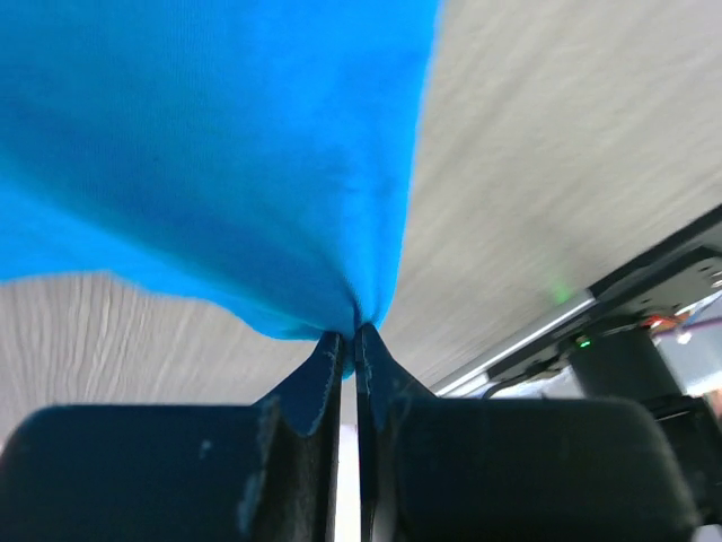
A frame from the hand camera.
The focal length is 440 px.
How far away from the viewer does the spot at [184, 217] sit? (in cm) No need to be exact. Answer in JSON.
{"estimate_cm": 14}
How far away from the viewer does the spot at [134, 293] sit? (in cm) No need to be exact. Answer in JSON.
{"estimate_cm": 19}
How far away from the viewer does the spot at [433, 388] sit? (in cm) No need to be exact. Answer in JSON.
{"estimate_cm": 42}
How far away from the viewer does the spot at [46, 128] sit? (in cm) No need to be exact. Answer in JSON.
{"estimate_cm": 11}
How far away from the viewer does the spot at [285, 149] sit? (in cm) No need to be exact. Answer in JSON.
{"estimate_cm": 13}
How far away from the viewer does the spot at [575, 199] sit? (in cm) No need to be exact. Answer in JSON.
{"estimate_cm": 20}
